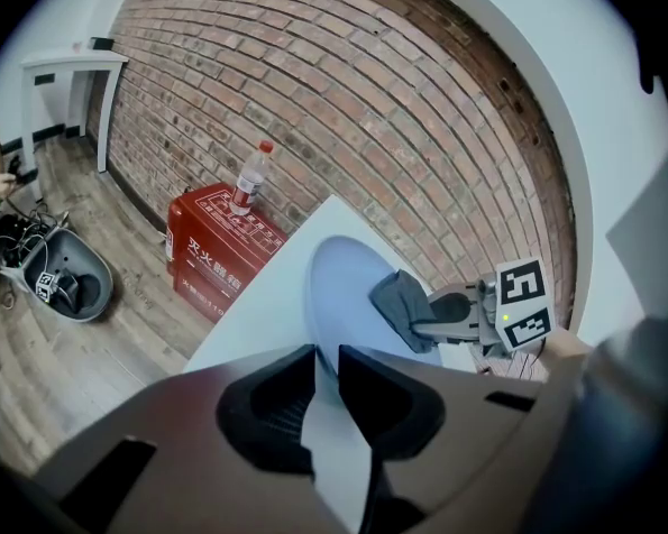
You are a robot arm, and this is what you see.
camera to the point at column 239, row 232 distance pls Looks like 434 millimeters.
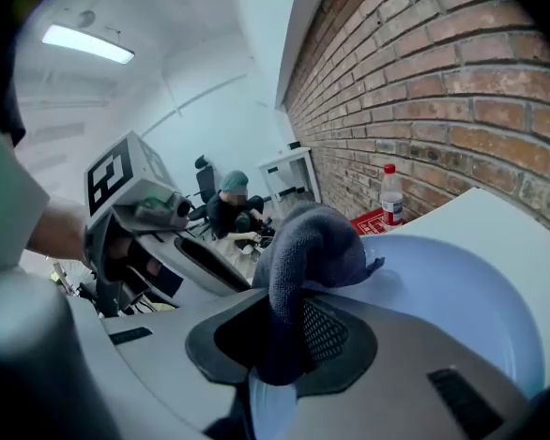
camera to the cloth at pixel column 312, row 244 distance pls Looks like 93 millimeters.
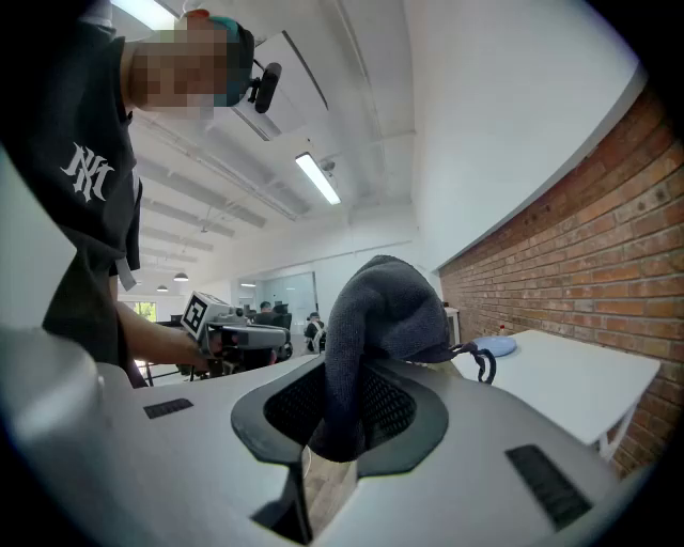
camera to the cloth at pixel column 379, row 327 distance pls Looks like 100 millimeters.
